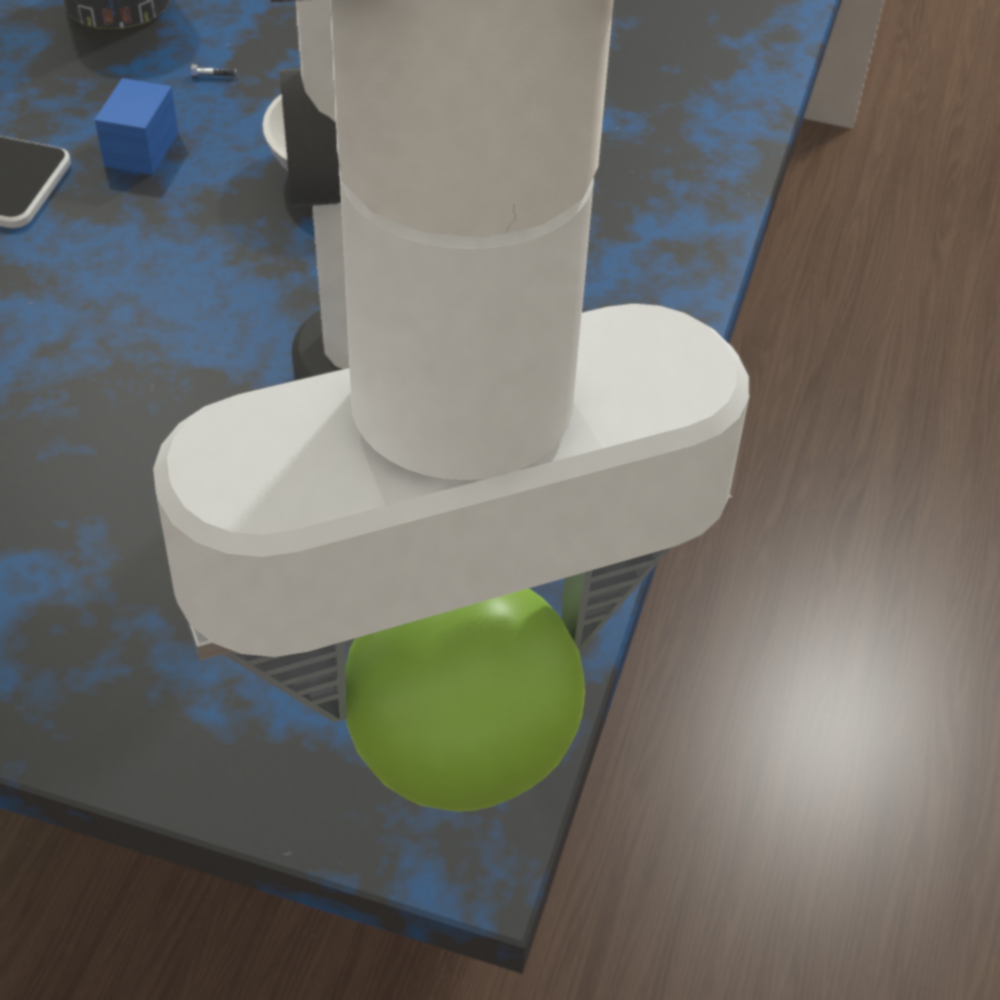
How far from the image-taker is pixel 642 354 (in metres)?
0.359

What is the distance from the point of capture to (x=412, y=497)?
32.6cm

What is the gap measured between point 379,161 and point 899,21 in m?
2.152

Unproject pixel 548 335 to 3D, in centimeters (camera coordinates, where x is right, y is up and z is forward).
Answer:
(0.9, 3.2, 30.6)

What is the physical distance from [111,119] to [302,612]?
0.725 meters

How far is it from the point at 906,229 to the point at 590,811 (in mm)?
917

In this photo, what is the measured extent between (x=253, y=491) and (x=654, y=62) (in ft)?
2.767

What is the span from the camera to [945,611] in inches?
61.78

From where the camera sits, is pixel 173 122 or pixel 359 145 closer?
pixel 359 145

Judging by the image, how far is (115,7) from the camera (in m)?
1.086

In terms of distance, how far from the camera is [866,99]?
212.5 cm

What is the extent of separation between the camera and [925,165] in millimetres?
2035

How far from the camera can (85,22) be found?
3.605ft

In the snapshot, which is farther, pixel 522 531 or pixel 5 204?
pixel 5 204

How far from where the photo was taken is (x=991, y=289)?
1883mm

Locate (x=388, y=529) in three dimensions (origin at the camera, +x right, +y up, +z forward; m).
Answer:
(-0.023, -0.006, 0.325)

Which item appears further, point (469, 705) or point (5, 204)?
point (5, 204)

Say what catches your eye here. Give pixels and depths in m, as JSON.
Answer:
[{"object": "block", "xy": [137, 126], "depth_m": 0.976}]
